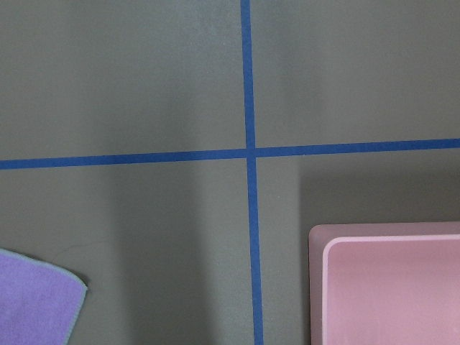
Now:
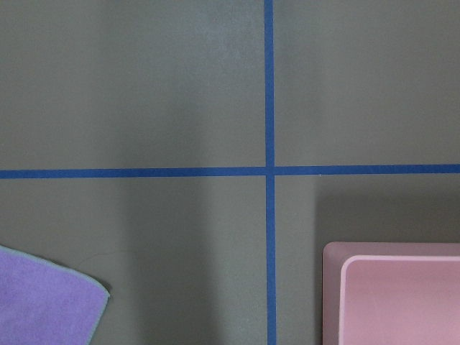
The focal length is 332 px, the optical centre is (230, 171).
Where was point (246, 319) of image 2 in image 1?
[231, 308]
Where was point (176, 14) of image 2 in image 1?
out of view
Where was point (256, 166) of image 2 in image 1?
[237, 148]
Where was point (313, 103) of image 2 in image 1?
[294, 80]
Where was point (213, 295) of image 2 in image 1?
[195, 284]
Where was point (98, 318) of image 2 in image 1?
[77, 312]
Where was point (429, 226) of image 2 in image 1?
[418, 205]
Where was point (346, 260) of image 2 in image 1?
[328, 243]
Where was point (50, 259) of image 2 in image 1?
[24, 253]
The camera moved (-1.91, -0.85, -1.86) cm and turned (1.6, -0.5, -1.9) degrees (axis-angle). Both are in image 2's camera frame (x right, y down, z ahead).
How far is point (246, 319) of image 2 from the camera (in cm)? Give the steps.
In image 1: (231, 308)
Lens distortion: small
Corrected for the turn = (231, 308) rotated by (-1.6, 0.5, 1.9) degrees = (229, 319)
Disparity in x = 229 − 246 = -17 px
Pixels from centre = 229 − 230 = -1 px
Depth = (focal length × move right − pixels from centre × move ahead) ÷ disparity = (332 × (-1.91) − (-1) × (-1.86)) ÷ (-17) = (-634.12 − 1.86) ÷ (-17) = -635.98 ÷ (-17) = 37.4 cm
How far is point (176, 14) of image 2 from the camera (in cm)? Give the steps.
In image 1: out of view, so can't triangulate
Depth by eye ≈ 38.4 cm
